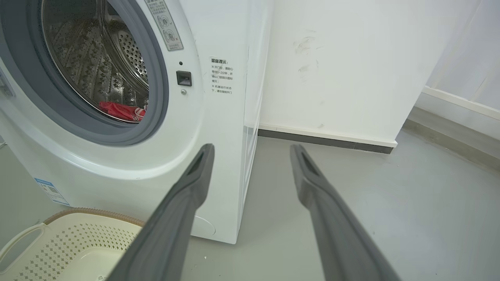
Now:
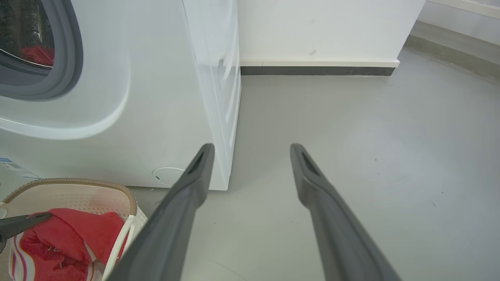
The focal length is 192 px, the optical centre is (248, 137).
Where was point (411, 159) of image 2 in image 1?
[407, 236]
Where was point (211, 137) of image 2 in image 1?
[236, 195]
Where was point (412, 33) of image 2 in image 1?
[409, 118]
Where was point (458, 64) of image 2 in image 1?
[452, 149]
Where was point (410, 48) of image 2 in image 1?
[408, 130]
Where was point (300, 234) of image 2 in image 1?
out of view
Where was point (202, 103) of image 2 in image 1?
[238, 170]
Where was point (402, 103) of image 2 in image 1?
[400, 180]
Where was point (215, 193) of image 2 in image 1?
[222, 245]
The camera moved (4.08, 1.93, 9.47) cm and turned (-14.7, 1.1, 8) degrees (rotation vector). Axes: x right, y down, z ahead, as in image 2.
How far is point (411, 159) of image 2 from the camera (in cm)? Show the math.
Match in image 1: (407, 236)
Lens distortion: too large to triangulate
Estimated depth ≈ 57.6 cm
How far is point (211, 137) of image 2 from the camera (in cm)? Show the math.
Match in image 1: (236, 195)
Lens distortion: small
With the camera's turn undone = (236, 195) rotated by (14.7, -1.1, -8) degrees = (237, 146)
Parallax in x = 237 − 211 = 26 px
Pixels from centre = 237 − 248 = -11 px
Depth = (focal length × move right − pixels from centre × move ahead) ÷ parallax = (192 × 4.08 − (-11) × 9.47) ÷ 26 = (783.36 − (-104.17)) ÷ 26 = 887.53 ÷ 26 = 34.1 cm
